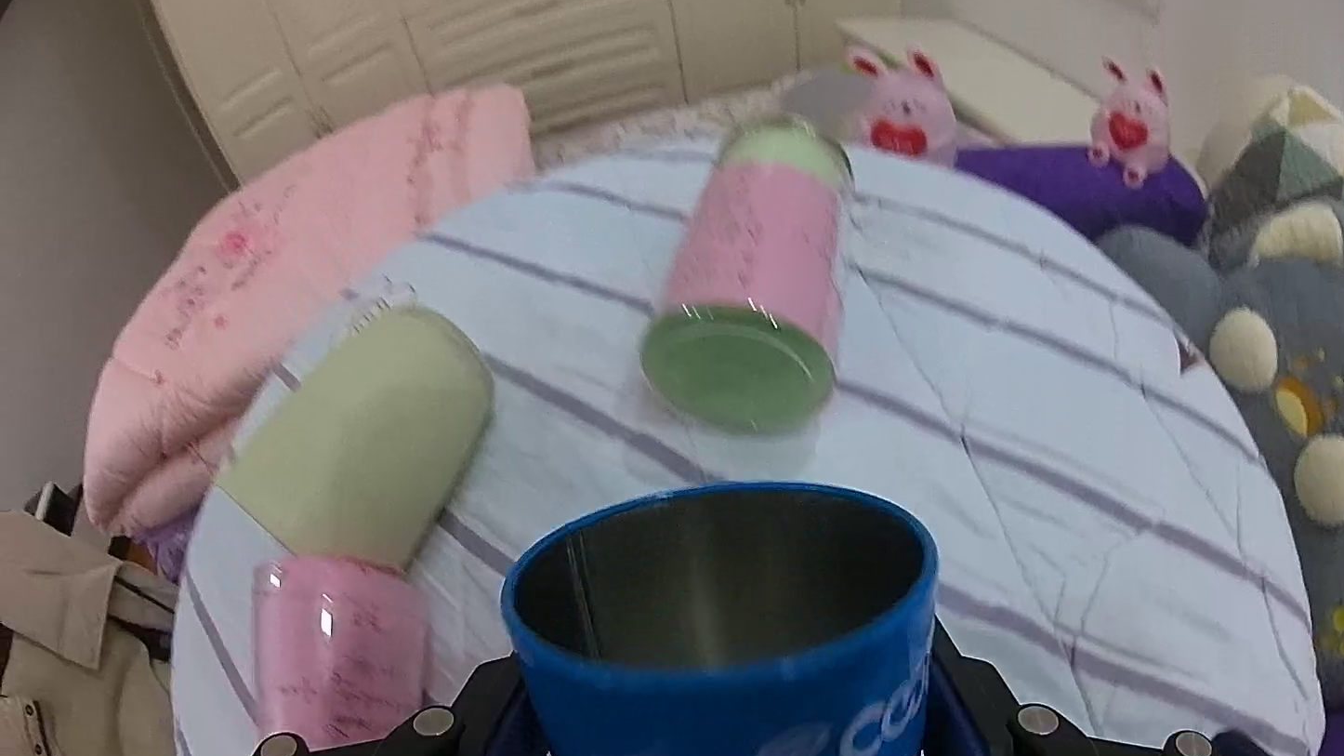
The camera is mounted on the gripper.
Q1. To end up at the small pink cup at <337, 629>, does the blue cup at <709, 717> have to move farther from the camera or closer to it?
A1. Farther.

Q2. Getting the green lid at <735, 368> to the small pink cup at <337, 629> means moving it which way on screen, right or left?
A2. Left.

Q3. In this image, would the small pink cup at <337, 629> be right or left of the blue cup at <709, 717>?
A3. Left.

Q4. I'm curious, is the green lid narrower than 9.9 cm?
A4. Yes.

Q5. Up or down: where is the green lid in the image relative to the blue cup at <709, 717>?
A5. Up.

